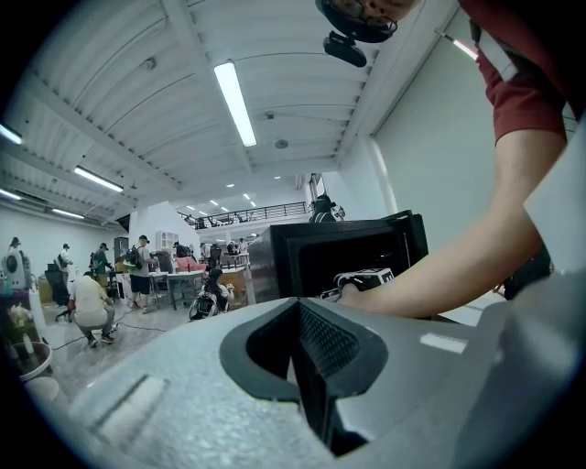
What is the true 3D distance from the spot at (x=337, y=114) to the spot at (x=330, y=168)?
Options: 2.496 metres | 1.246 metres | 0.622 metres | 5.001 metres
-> 1.246 metres
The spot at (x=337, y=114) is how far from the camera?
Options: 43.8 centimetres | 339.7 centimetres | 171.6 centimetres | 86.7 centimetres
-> 171.6 centimetres
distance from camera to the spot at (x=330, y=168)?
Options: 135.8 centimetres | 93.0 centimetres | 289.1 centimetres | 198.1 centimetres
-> 289.1 centimetres
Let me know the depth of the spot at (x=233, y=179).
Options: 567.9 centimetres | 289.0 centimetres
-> 289.0 centimetres
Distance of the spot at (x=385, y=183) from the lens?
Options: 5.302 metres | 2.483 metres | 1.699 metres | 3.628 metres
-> 1.699 metres
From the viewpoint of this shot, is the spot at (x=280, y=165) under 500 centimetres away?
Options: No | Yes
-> Yes
